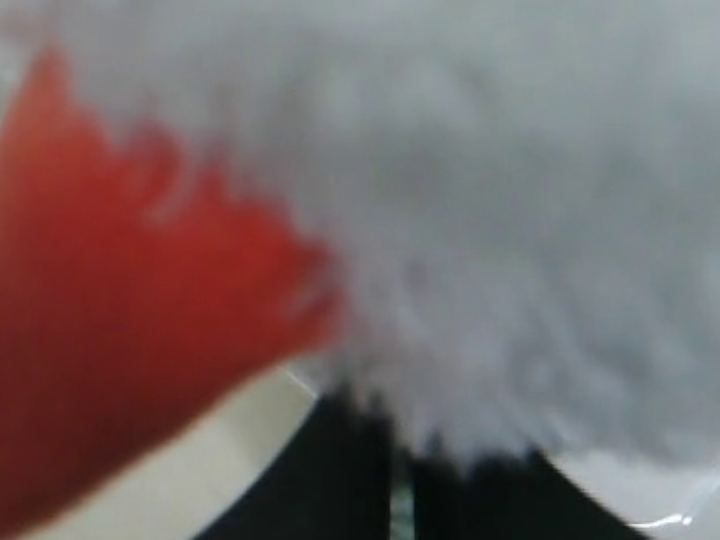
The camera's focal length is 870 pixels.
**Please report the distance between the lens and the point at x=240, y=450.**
20.3 cm.

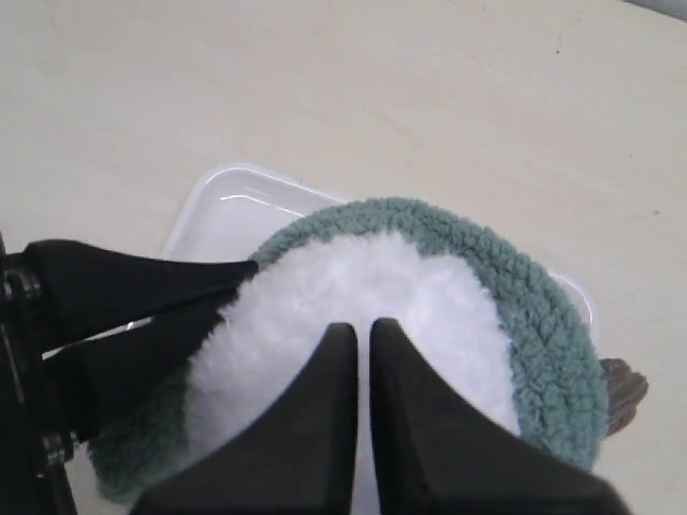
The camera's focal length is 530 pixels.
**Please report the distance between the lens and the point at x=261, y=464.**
6.2 cm.

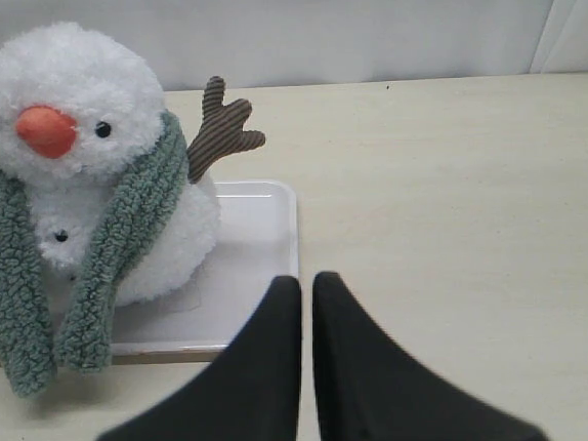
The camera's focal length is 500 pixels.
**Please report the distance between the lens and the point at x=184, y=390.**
7.0 cm.

